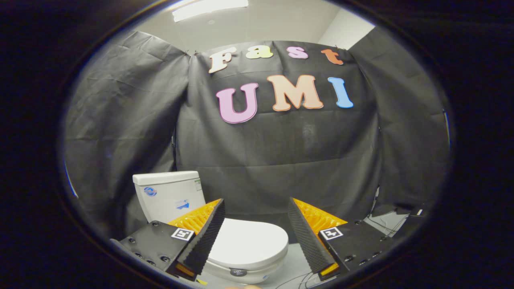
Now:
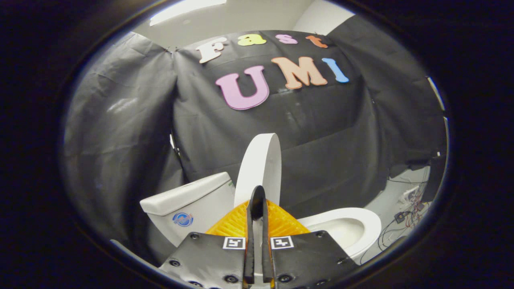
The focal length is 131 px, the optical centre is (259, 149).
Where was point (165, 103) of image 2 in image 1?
[172, 107]
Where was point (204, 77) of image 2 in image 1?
[209, 87]
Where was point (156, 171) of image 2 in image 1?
[153, 159]
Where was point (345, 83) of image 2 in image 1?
[347, 109]
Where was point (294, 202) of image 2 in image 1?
[253, 212]
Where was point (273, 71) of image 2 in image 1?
[267, 90]
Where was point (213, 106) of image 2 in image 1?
[209, 116]
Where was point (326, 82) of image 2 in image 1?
[322, 105]
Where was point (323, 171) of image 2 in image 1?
[289, 194]
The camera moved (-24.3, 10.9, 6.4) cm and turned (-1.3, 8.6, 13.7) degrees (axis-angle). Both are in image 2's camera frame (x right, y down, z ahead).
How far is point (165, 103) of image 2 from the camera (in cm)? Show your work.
Match in image 1: (172, 107)
Lens distortion: too large to triangulate
Estimated depth ≈ 57.4 cm
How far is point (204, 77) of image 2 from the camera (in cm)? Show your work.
Match in image 1: (209, 87)
Lens distortion: too large to triangulate
Estimated depth ≈ 67.6 cm
